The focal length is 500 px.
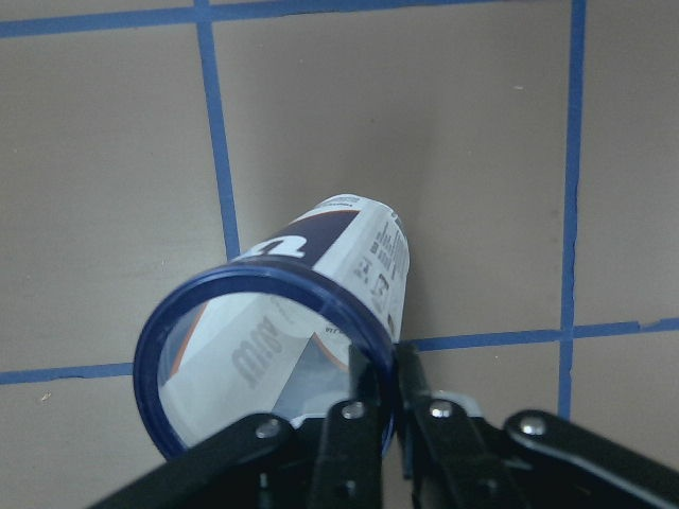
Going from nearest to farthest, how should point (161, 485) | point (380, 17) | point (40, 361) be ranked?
point (161, 485), point (380, 17), point (40, 361)

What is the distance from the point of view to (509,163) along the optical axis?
336 mm

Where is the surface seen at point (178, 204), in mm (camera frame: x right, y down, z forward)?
(-116, -33, 339)

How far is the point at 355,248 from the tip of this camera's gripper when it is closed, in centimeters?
4.8

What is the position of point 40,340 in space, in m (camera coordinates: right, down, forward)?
(-0.224, 0.064, 0.360)

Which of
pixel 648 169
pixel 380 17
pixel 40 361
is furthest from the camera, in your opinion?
pixel 40 361

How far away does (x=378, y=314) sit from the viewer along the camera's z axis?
0.497 feet

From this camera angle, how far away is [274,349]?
206mm

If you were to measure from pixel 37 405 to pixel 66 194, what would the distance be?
164 mm

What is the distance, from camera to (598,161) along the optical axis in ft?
1.107

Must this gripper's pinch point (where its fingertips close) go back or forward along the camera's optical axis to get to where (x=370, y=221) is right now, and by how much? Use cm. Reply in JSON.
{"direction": "forward", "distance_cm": 7.9}

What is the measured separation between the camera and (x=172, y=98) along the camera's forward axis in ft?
1.058

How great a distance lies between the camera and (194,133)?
32.8 centimetres

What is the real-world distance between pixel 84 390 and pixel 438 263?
27.9cm

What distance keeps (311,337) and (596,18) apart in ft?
0.896

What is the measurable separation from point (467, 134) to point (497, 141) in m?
0.021

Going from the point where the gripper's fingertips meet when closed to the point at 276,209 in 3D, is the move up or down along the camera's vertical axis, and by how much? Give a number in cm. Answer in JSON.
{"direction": "up", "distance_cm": 6.8}

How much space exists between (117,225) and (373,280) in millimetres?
242

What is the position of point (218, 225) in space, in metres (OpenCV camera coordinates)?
(-0.090, -0.019, 0.343)

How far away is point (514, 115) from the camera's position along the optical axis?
0.329 metres

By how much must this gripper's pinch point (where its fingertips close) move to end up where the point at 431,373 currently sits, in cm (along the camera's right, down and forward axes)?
(5.1, 5.2, 21.2)

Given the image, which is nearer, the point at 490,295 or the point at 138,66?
the point at 138,66

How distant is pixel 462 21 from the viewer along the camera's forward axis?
1.034 feet

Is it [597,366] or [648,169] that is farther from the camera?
[597,366]

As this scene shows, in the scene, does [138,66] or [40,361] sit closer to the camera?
[138,66]

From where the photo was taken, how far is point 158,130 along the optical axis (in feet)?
1.074

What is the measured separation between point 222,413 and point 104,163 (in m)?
0.230
